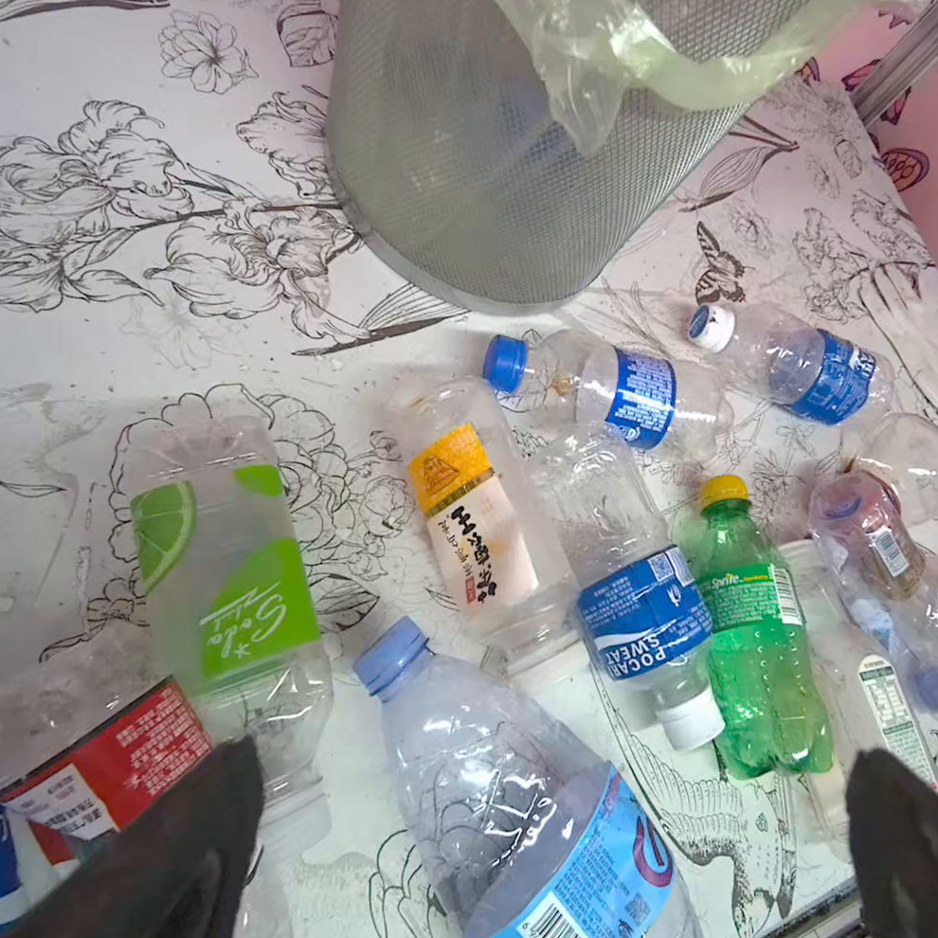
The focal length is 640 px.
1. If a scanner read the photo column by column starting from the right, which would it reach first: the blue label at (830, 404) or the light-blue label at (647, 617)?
the blue label
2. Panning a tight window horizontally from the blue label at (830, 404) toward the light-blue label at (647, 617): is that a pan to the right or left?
left
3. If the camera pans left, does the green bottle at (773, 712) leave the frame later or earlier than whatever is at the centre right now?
earlier
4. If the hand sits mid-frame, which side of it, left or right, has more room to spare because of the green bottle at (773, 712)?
left
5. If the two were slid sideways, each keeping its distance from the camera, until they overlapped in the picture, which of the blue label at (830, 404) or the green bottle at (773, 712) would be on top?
the green bottle
